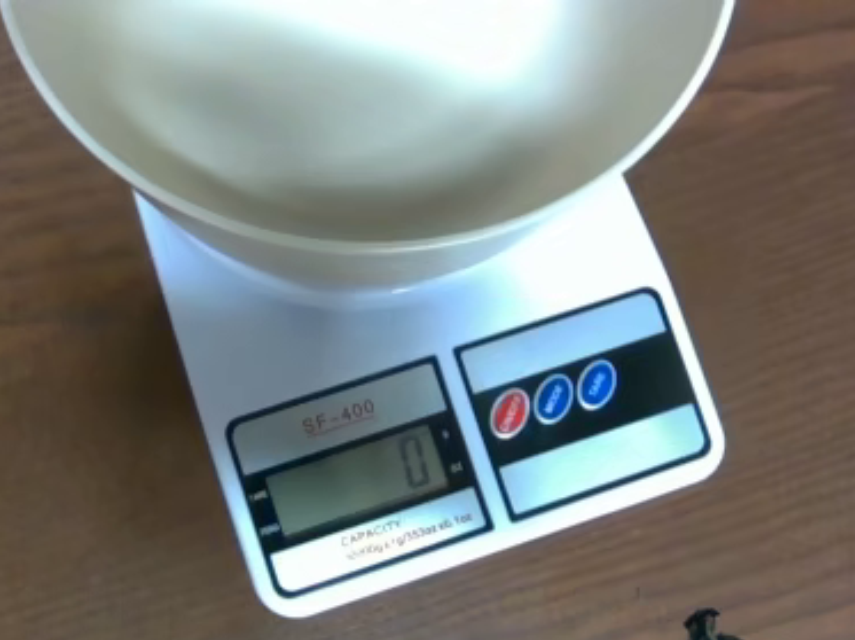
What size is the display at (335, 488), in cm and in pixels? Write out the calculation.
Real span: about 5.1 cm
Opposite edges: (276, 507), (437, 456)
Span in pixels = sqrt((437 - 276)^2 + (507 - 456)^2) = 169 px
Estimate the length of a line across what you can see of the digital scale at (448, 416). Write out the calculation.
Real span: about 15.1 cm
Opposite edges: (199, 416), (661, 262)
Span in pixels = sqrt((661 - 199)^2 + (416 - 262)^2) = 487 px
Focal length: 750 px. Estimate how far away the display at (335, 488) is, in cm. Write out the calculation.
Distance = focal length * real span / span in pixels = 750 * 5.1 / 169 = 22.6 cm
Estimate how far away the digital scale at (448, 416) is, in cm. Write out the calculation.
Distance = focal length * real span / span in pixels = 750 * 15.1 / 487 = 23.3 cm
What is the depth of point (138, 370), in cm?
24.6
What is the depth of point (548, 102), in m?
0.214
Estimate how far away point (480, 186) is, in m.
0.213
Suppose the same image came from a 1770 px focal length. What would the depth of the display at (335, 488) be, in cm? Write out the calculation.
Distance = focal length * real span / span in pixels = 1770 * 5.1 / 169 = 53.4 cm
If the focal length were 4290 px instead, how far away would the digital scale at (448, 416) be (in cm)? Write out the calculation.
Distance = focal length * real span / span in pixels = 4290 * 15.1 / 487 = 133.0 cm
